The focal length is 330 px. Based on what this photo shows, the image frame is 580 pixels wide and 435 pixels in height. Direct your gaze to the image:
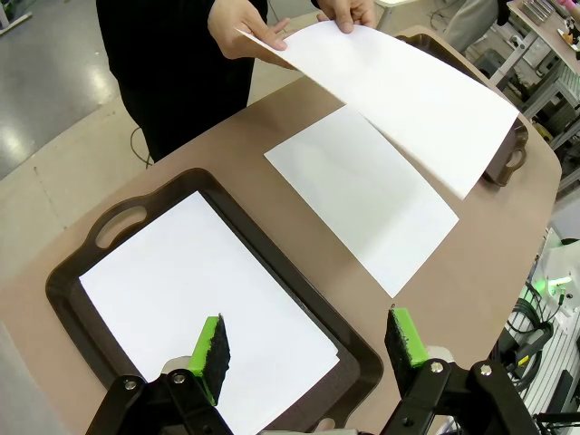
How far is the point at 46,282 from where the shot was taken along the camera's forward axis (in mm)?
340

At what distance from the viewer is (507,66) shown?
157.0 centimetres

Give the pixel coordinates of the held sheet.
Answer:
[409,90]

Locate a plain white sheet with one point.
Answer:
(199, 290)

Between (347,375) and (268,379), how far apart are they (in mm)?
107

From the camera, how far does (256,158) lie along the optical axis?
49.6 cm

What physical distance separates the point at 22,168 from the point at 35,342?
4.781 feet

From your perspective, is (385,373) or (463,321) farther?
(463,321)

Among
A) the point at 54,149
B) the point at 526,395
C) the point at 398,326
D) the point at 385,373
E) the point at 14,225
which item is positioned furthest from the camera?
the point at 54,149

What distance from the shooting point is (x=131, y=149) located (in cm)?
139.1

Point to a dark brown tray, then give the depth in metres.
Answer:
(266, 244), 0.431 metres

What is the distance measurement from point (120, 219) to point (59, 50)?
6.786 feet

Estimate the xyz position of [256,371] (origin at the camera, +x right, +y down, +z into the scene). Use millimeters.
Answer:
(-49, 175, 388)

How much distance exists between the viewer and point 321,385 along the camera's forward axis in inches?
15.67

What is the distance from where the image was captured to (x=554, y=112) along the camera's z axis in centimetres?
190.9

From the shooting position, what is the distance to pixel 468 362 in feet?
1.495

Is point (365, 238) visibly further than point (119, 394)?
Yes

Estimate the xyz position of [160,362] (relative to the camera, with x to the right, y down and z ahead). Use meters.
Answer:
(-0.169, 0.161, 0.364)

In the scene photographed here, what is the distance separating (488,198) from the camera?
0.585 metres

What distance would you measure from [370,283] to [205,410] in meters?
0.407
